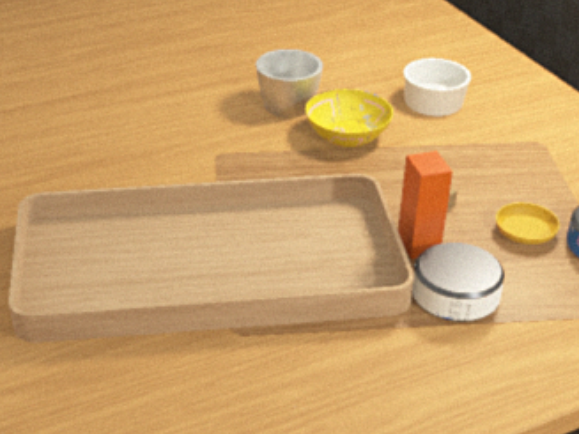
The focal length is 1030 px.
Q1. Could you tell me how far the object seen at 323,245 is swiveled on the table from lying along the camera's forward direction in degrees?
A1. Approximately 81 degrees.

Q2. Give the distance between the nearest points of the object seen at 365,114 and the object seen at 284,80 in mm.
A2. Approximately 9 millimeters.

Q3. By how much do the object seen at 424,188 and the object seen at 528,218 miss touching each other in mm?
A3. Approximately 69 millimeters.

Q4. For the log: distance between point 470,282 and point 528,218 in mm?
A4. Approximately 175 millimeters.

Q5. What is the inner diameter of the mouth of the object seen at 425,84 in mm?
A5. Approximately 75 millimeters.

